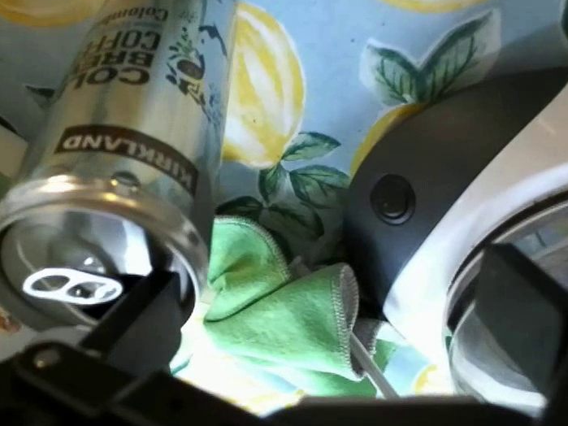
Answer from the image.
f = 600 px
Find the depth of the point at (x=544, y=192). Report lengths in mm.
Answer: 254 millimeters
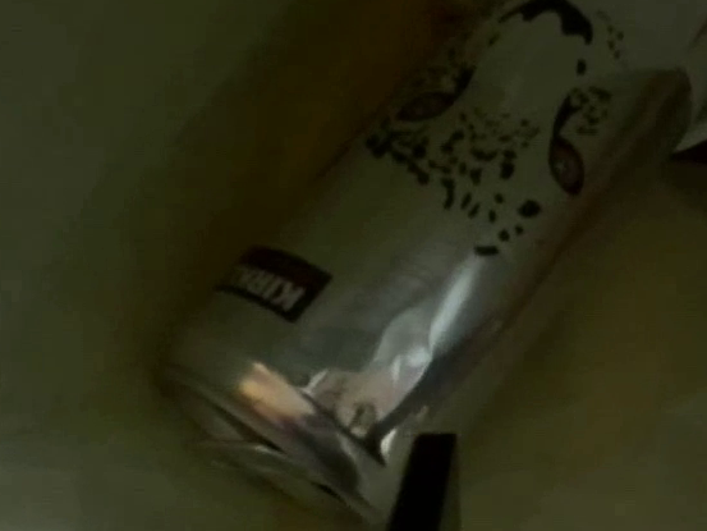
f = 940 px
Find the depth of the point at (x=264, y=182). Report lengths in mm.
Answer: 212 millimeters
